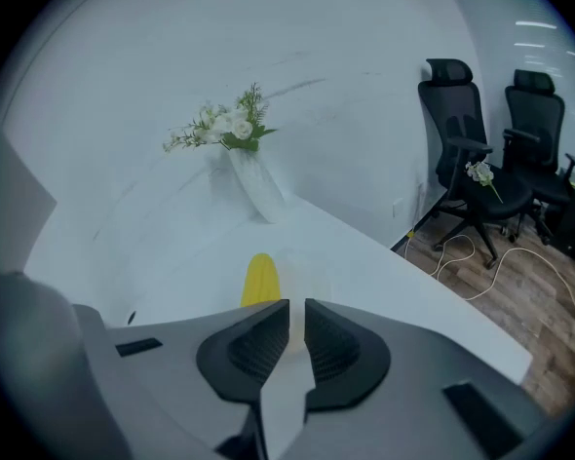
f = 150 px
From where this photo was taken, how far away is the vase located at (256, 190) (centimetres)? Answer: About 35.3 cm
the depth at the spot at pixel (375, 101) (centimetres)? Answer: About 45.3 cm
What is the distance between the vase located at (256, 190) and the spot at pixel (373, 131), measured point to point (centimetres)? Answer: About 58.9 cm
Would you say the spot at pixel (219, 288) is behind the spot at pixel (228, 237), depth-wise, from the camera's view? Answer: No
